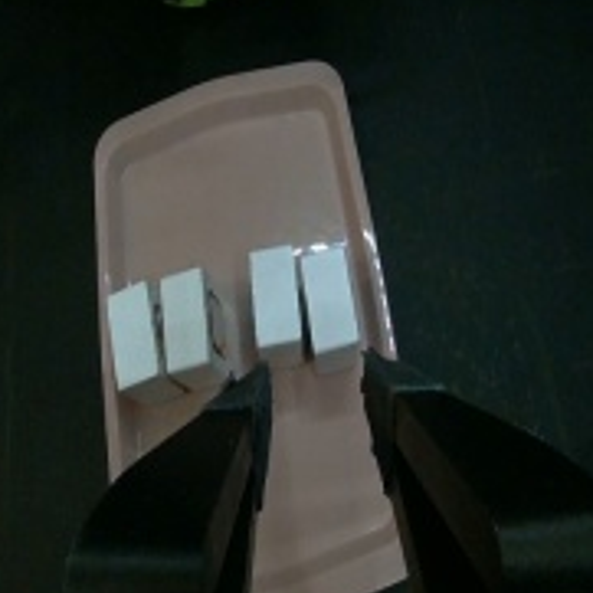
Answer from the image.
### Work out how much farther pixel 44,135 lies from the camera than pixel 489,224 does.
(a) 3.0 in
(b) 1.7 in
b

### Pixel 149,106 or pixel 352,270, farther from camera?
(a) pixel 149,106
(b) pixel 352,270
a

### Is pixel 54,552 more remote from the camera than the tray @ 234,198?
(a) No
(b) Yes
a

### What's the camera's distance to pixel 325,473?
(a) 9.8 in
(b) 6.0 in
a

